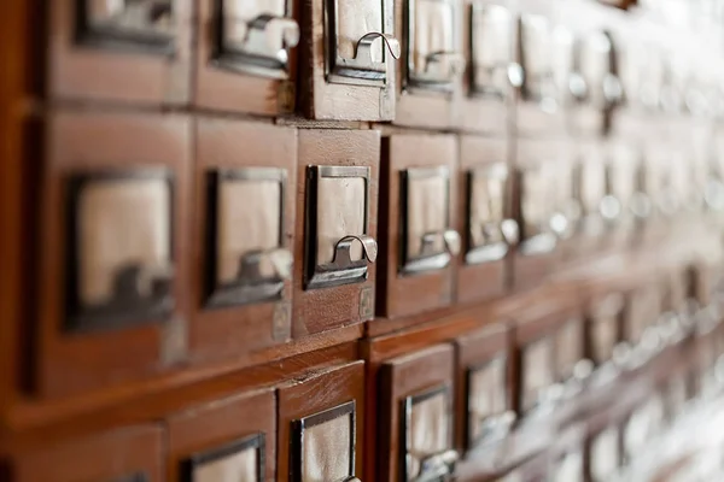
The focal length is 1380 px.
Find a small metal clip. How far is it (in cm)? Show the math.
Position in the image: (255, 278)
Edge pixels: (211, 304), (292, 256)
Apparent size = sqrt((292 - 211)**2 + (304 - 256)**2) = 94 px
True size ~ 4.9 cm
Distance = focal length * true size / apparent size = 1380 * 4.9 / 94 = 71.9 cm
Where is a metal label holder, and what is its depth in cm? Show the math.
Position in the image: (123, 277)
Edge pixels: (117, 171), (117, 328)
Apparent size = 328 - 171 = 157 px
True size ~ 7.3 cm
Distance = focal length * true size / apparent size = 1380 * 7.3 / 157 = 64.2 cm
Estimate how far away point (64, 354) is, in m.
0.632
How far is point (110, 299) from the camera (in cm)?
63.9
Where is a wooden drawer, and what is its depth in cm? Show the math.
Position in the image: (111, 248)
Edge pixels: (99, 386), (126, 116)
Apparent size = sqrt((126 - 99)**2 + (386 - 116)**2) = 271 px
True size ~ 12.7 cm
Distance = focal length * true size / apparent size = 1380 * 12.7 / 271 = 64.7 cm
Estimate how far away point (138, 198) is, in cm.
65.0
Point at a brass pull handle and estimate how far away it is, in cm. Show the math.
Position in the image: (263, 36)
Edge pixels: (232, 25), (298, 35)
Apparent size = sqrt((298 - 232)**2 + (35 - 25)**2) = 67 px
True size ~ 3.5 cm
Distance = focal length * true size / apparent size = 1380 * 3.5 / 67 = 72.1 cm
